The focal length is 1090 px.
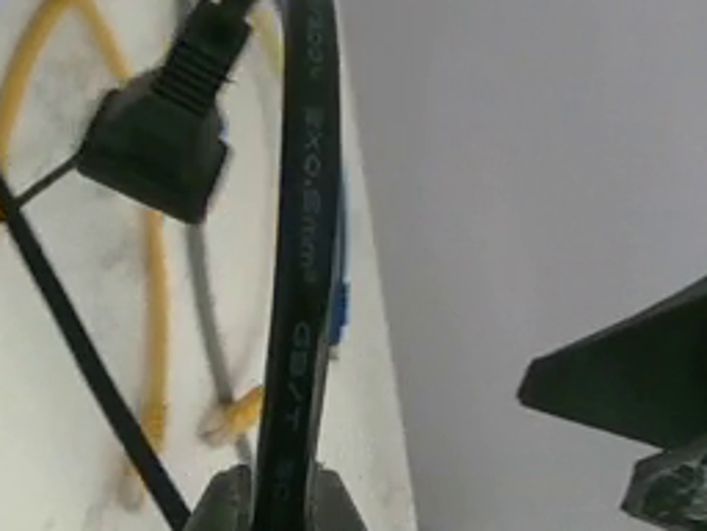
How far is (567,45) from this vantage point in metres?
0.652

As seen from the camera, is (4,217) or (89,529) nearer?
(4,217)

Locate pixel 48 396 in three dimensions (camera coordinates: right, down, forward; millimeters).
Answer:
(-105, 45, 364)

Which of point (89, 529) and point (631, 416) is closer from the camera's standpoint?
point (631, 416)

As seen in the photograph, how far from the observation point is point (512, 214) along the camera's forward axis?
707 mm

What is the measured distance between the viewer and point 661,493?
0.237 m

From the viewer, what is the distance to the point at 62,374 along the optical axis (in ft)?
1.219

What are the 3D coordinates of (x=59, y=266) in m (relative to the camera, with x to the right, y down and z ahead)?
(-0.103, 0.001, 0.372)

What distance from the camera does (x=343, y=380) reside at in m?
0.619

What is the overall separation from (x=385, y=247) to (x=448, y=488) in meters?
0.203

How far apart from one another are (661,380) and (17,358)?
205mm

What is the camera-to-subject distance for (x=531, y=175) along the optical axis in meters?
0.692

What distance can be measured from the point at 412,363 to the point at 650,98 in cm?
24.7

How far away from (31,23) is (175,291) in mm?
130

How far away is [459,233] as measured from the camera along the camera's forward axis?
72.3cm

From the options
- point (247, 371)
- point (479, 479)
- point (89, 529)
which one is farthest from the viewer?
point (479, 479)

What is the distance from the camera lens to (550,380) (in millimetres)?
329
